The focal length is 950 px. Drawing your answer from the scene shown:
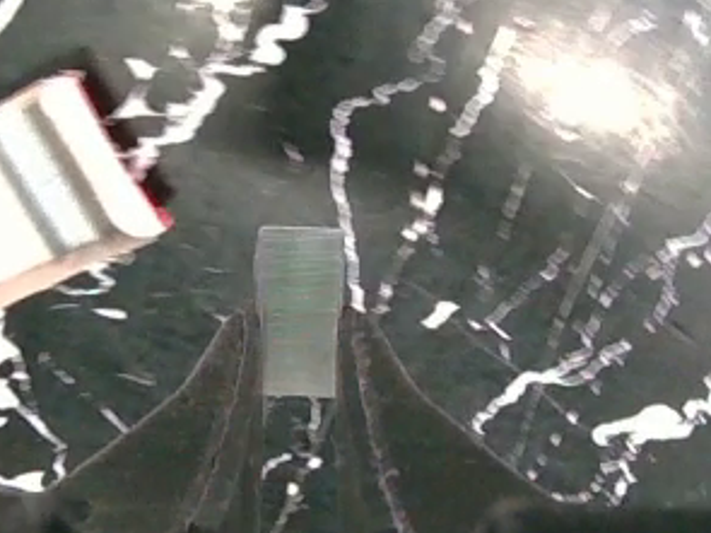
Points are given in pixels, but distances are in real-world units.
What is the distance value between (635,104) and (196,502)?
0.148 m

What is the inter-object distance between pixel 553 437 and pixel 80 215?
5.01 inches

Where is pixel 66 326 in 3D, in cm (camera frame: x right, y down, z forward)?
(-7.0, 1.4, 22.7)

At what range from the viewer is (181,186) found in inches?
8.14

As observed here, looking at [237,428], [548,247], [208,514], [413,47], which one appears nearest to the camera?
[208,514]

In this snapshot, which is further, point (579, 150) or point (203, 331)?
point (203, 331)

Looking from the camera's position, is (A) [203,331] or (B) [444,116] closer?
(B) [444,116]

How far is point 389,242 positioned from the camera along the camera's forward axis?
0.213m

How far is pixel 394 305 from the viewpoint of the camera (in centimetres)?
22.2

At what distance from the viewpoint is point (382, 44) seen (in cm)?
19.0

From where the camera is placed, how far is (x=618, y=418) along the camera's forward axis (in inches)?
9.39

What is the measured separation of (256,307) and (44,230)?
3.39 inches

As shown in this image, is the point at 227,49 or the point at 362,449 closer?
the point at 362,449

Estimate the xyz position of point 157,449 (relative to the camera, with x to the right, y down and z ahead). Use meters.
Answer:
(-0.019, 0.017, 0.091)

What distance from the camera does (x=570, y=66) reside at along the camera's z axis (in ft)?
0.630

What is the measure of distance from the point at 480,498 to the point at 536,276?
5.55 inches

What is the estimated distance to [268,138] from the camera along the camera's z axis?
201mm

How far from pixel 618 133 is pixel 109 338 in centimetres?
12.6

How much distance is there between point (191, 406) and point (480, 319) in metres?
0.129

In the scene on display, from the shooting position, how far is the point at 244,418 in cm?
10.2

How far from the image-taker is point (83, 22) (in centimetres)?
18.8

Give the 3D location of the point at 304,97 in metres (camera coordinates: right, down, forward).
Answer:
(-0.011, -0.035, 0.196)

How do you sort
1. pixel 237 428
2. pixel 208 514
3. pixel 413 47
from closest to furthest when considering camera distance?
pixel 208 514
pixel 237 428
pixel 413 47
